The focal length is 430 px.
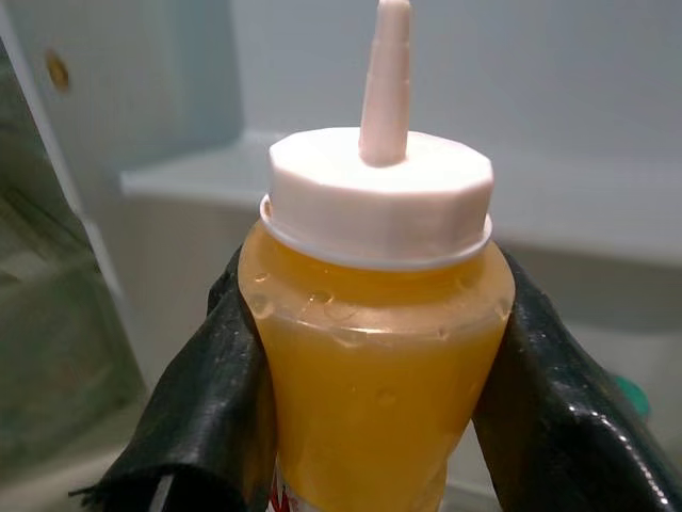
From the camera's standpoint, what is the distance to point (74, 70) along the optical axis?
203 mm

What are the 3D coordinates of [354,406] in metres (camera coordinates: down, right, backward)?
(0.022, 0.002, -0.062)

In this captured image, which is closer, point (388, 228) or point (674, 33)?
point (388, 228)

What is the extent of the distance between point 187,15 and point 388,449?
24.1 centimetres

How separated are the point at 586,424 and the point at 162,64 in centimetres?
25.5

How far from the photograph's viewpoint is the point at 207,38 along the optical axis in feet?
0.763

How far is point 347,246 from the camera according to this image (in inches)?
2.23

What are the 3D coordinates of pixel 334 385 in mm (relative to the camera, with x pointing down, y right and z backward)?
(19, -1, -61)

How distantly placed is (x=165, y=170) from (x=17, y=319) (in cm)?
29.8

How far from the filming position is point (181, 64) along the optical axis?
0.238m

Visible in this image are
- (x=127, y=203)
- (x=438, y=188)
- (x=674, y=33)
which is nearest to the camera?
(x=438, y=188)

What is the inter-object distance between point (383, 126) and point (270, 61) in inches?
7.81

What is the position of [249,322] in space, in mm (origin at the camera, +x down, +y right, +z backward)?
(10, -13, -62)

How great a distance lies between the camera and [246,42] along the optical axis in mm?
229

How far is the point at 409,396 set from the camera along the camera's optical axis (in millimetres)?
61

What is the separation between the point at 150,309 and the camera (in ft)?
0.911

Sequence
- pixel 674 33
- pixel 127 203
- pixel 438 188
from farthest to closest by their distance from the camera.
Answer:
pixel 127 203
pixel 674 33
pixel 438 188

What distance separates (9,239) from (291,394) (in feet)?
1.554

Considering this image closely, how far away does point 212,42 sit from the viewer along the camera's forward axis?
23.3 centimetres

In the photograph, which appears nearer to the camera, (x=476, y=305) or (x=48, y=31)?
(x=476, y=305)

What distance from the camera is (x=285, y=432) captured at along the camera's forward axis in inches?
2.80

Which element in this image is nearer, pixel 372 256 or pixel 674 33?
pixel 372 256

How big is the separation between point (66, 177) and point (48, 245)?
0.857 feet
